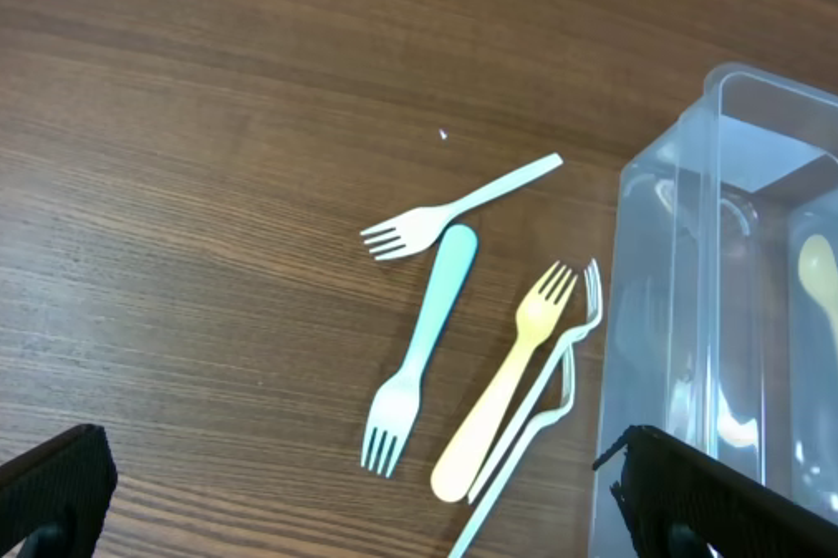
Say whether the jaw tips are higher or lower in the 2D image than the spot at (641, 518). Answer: Higher
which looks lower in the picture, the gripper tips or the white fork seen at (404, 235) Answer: The gripper tips
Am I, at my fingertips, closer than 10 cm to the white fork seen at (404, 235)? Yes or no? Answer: No
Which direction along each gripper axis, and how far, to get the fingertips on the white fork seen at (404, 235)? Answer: 2.3 cm to the right; 6.2 cm down; 23.9 cm forward
